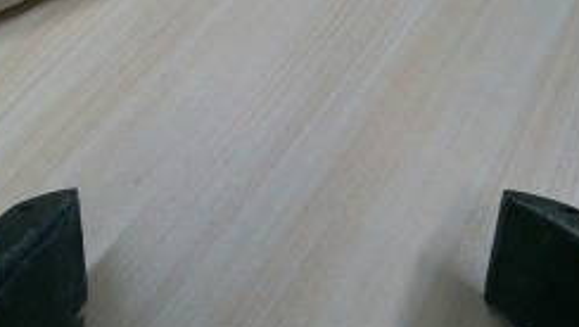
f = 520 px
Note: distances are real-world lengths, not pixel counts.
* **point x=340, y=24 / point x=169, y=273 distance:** 8 cm
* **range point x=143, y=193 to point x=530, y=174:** 9 cm
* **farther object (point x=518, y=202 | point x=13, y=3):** Point x=13, y=3
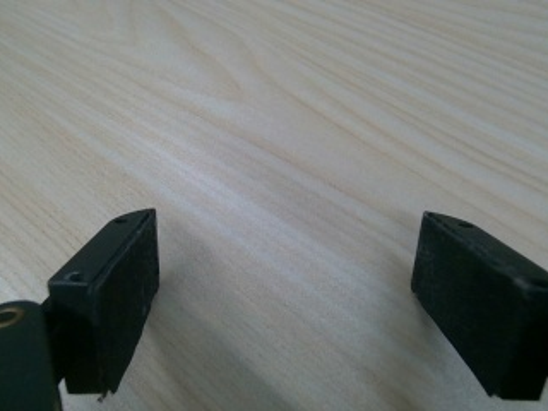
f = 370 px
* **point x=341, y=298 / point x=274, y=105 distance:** 7 cm
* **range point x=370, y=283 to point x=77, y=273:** 8 cm
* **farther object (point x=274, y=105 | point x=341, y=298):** Point x=274, y=105
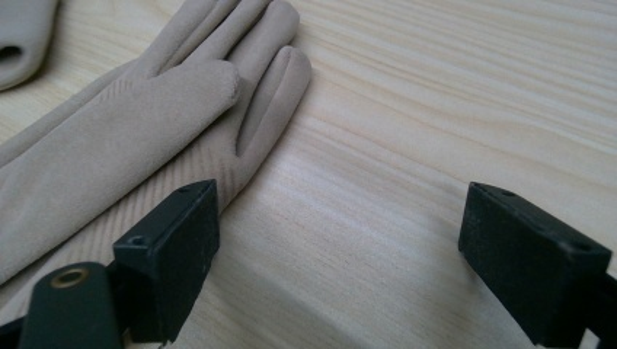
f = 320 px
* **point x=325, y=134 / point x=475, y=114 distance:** 6 cm
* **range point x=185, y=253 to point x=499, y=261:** 7 cm
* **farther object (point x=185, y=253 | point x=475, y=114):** Point x=475, y=114
